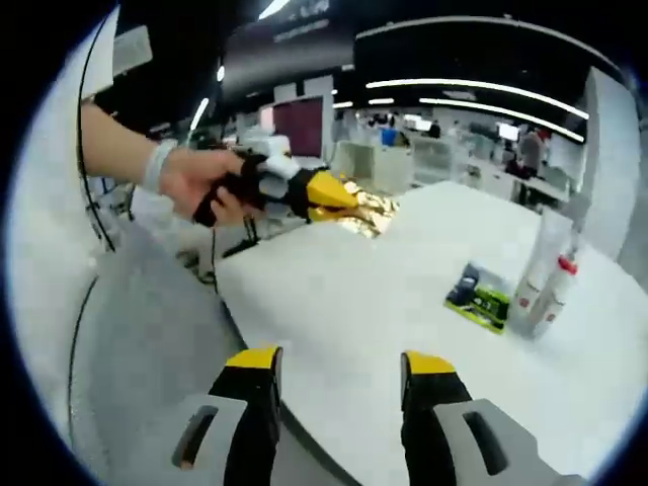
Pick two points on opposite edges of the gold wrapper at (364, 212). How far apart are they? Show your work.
True size ≈ 4.1 cm
Opposite edges: (356, 232), (372, 194)
Size in the image = √((372 - 356)² + (232 - 194)²) = 41 px
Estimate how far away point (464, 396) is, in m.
0.056
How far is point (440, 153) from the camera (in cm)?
165.8
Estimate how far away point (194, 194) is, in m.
0.208
